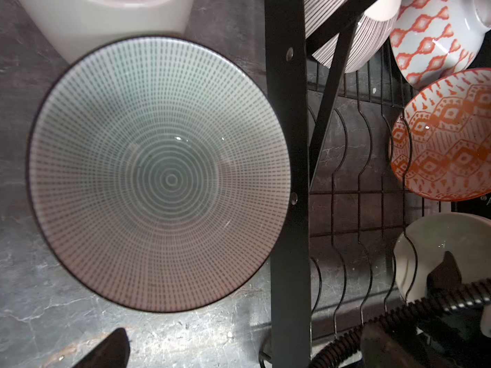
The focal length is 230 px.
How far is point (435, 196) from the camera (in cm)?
24.1
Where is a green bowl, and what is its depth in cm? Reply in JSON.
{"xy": [159, 176], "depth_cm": 14.6}
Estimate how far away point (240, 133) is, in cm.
14.2
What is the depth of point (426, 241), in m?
0.260
